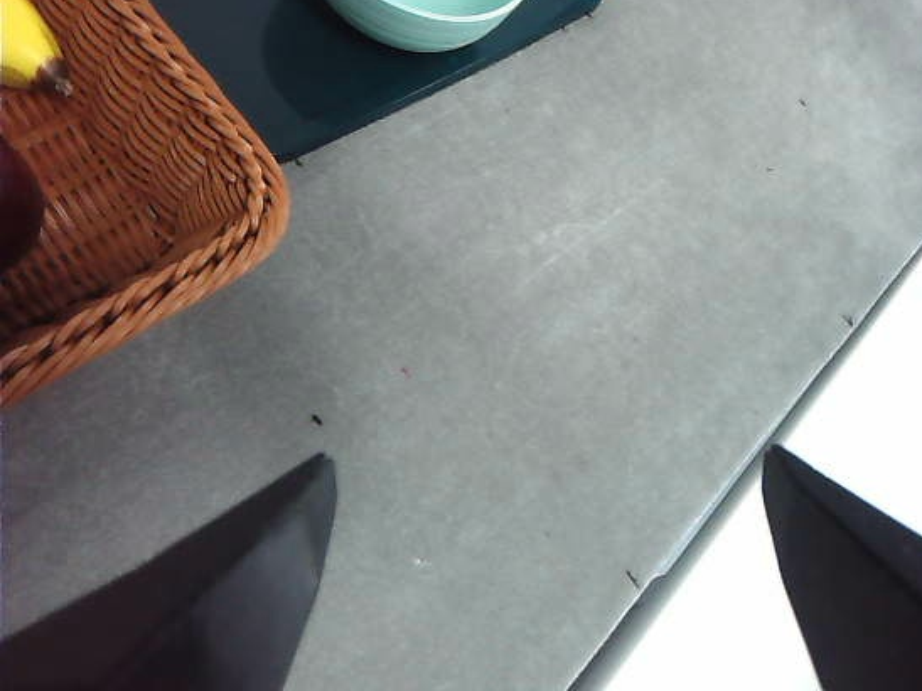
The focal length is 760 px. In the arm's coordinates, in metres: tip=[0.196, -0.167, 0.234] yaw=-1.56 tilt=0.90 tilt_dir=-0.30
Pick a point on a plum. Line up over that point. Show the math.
Plum: at (16, 204)
Spot straight below the gripper: (363, 605)
Error right in the picture ≈ -0.135 m
Error up in the picture ≈ 0.112 m
Picture right, in the arm's axes = (cos(yaw), sin(yaw)) = (cos(-1.56), sin(-1.56)) = (0.011, -1.000)
Picture up, in the arm's axes = (-sin(yaw), cos(yaw)) = (1.000, 0.011)
Move = error right · picture right + error up · picture up = -0.135 · (0.011, -1.000) + 0.112 · (1.000, 0.011) = (0.111, 0.136) m
Goal = tip + move = (0.196, -0.167) + (0.111, 0.136) = (0.307, -0.031) m
Distance to move = √(0.111² + 0.136²) = 0.176 m
Lined up before moving (within 0.02 m)? 0.176 ≥ 0.02, so no
